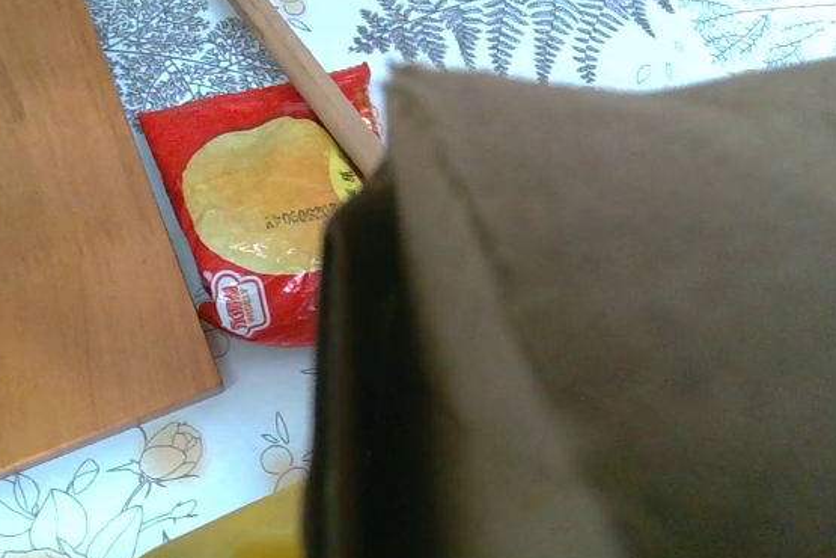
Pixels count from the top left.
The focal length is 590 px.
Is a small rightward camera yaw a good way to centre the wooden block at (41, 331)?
no
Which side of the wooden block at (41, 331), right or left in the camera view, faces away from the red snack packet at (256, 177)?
left
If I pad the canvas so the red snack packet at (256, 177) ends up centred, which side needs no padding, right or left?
right
